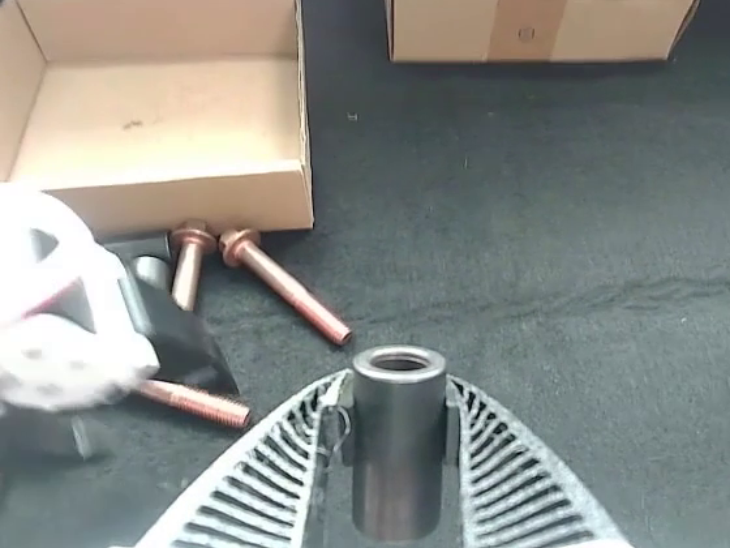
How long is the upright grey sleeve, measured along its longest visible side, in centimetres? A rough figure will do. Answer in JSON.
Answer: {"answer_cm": 4}
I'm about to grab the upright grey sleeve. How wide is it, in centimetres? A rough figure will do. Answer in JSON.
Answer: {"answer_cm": 2}
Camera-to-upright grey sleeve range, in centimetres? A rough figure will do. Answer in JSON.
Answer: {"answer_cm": 12}
